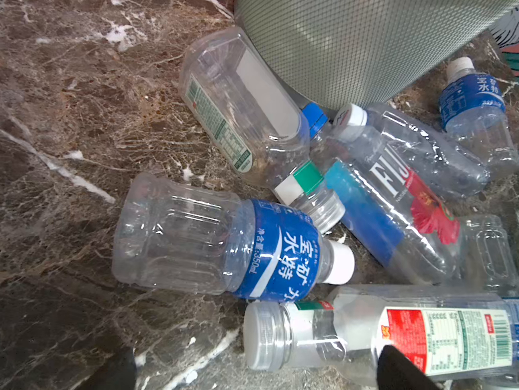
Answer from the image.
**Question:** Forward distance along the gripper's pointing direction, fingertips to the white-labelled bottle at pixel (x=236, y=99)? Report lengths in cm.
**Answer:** approximately 14.8 centimeters

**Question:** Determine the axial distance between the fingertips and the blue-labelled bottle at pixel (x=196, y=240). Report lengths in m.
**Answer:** approximately 0.065 meters

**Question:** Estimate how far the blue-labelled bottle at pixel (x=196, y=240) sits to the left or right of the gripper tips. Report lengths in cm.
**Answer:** 3.1 centimeters left

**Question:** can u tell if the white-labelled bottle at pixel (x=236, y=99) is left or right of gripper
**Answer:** left

